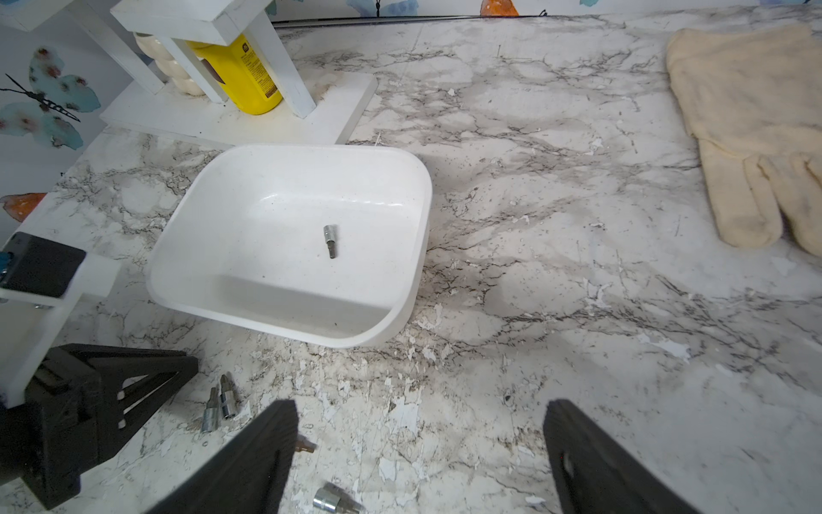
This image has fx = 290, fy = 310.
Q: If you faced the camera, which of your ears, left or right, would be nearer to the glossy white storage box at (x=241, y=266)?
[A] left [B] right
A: B
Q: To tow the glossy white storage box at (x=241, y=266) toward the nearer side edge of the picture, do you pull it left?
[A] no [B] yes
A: B
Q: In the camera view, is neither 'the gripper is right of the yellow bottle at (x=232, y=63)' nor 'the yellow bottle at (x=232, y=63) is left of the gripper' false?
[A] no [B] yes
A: B
